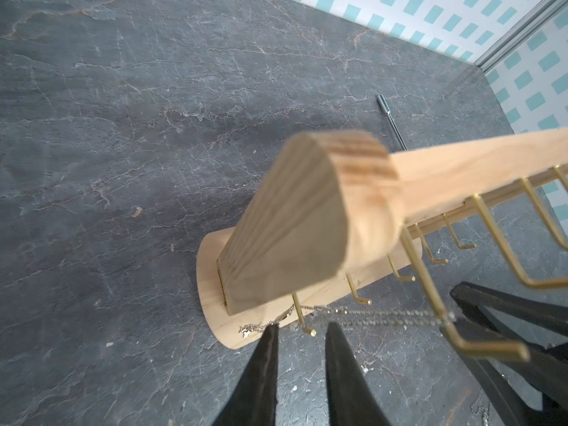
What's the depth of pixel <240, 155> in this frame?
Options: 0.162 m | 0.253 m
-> 0.253 m
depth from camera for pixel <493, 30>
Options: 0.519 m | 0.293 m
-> 0.519 m
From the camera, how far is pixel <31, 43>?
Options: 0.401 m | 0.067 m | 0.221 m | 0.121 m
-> 0.221 m
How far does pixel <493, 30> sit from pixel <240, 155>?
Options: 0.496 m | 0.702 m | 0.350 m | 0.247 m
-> 0.702 m
